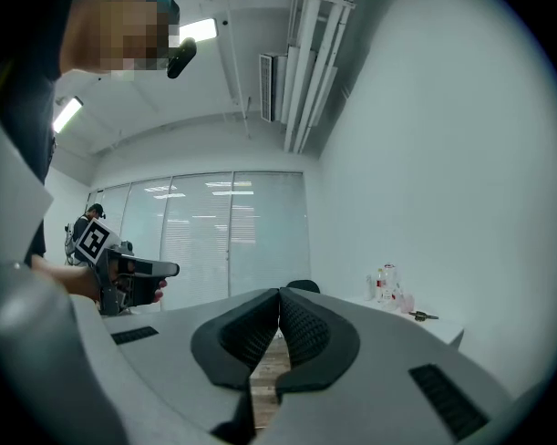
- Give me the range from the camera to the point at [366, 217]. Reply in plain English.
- The camera is 1.047m from the point at [366, 217].
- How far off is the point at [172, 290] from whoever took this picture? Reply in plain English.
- Maybe 1.627m.
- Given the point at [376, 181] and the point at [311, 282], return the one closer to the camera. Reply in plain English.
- The point at [376, 181] is nearer the lens.
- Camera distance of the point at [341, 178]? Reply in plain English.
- 1.460m, roughly.
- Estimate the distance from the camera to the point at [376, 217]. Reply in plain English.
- 0.924m or so.
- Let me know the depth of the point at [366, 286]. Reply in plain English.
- About 0.900m.
